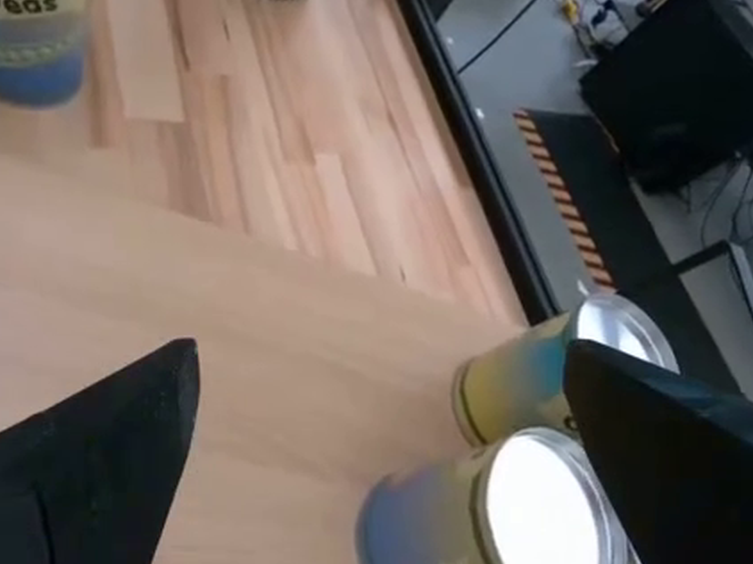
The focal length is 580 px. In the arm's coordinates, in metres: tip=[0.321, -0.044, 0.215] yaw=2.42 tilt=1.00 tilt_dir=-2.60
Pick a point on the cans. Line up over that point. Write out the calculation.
Cans: at (537, 507)
Spot straight below the gripper: (178, 513)
Offset right in the image ≈ 0.117 m
Offset up in the image ≈ -0.002 m
Image right, in the arm's axes = (cos(yaw), sin(yaw)) = (cos(2.42), sin(2.42)) = (-0.751, 0.661)
Image up, in the arm's axes = (-sin(yaw), cos(yaw)) = (-0.661, -0.751)
Move = offset right * image right + offset up * image up = 0.117 * (-0.751, 0.661) + (-0.002) * (-0.661, -0.751) = (-0.087, 0.079) m
Goal = tip + move = (0.321, -0.044) + (-0.087, 0.079) = (0.234, 0.035) m
Distance to move = sqrt((-0.087)^2 + 0.079^2) = 0.118 m
Already lined up (within 0.02 m)? 0.118 >= 0.02, so no
